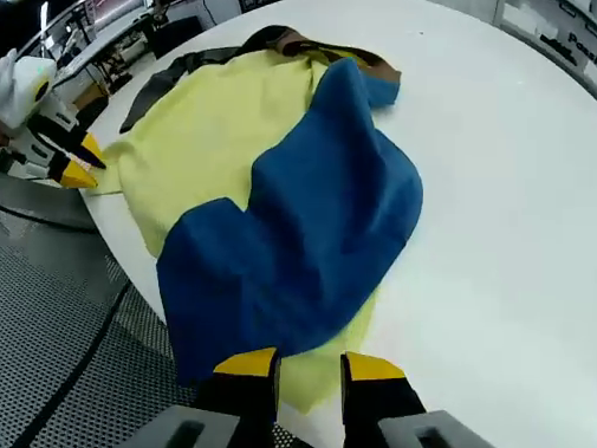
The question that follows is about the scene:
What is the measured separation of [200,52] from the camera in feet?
1.025

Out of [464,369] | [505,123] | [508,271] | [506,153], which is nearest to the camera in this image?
[464,369]

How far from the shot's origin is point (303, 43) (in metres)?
0.246

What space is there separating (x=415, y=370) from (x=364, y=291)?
0.193ft

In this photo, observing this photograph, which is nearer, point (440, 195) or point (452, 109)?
point (440, 195)

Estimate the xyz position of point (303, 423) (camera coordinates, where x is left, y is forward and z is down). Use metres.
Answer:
(-0.002, 0.108, 0.112)

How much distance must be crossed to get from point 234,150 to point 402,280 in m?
0.170

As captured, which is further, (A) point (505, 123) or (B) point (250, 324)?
(A) point (505, 123)

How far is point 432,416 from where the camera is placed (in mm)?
48

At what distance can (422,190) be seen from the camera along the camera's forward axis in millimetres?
159

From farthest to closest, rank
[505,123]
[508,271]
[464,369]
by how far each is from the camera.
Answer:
[505,123], [508,271], [464,369]

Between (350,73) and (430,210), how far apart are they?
116 mm

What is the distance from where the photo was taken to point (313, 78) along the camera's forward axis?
0.803 feet

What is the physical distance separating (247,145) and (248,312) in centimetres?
14.4

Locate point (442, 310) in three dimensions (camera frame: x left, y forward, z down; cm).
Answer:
(-8.9, 13.0, 5.3)

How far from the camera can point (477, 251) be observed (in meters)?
0.143

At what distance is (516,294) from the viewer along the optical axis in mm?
123

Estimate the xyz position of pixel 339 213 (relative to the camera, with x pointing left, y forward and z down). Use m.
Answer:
(-0.025, 0.152, -0.007)

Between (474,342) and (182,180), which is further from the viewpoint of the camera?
(182,180)

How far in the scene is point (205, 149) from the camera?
8.50 inches

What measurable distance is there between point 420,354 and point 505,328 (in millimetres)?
70

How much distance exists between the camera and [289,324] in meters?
0.129

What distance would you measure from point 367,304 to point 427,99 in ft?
0.750
